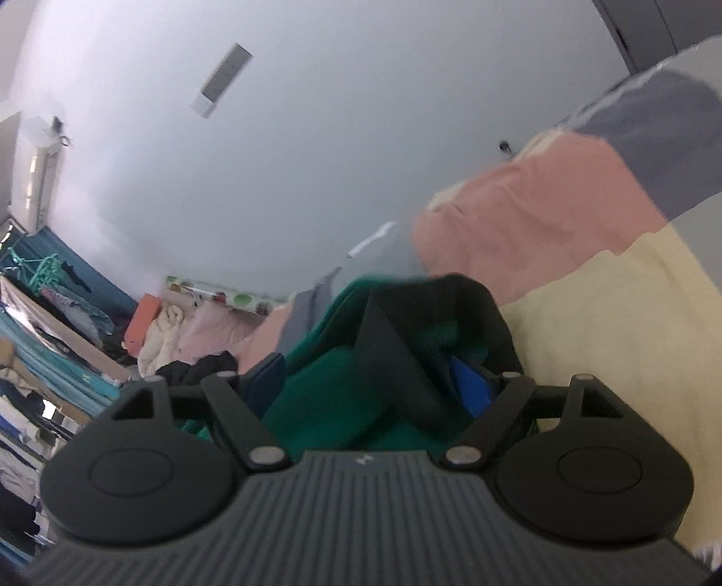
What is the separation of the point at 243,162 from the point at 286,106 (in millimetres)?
308

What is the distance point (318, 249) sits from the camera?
1541 millimetres

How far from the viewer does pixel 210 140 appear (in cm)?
118.7

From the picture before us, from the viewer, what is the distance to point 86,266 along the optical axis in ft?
5.477

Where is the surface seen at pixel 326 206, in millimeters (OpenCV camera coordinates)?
(-163, -317, 1385)

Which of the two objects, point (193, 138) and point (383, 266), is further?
point (193, 138)

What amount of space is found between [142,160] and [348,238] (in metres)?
1.053

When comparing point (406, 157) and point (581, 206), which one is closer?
point (581, 206)

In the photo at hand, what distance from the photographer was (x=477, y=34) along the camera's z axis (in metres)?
0.874

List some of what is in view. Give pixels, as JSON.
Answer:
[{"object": "drying rack", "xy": [50, 271]}]

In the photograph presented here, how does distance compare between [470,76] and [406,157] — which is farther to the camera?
[406,157]

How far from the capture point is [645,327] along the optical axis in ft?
0.493

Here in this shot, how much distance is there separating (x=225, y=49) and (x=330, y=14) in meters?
0.403

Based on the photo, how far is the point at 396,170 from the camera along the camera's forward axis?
49.58 inches

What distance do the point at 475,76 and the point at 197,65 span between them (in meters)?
1.025

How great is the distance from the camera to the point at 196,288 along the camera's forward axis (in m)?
1.686

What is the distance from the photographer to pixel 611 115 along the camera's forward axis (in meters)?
0.235

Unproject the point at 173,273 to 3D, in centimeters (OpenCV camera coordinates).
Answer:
(-109.4, -4.7, 170.2)
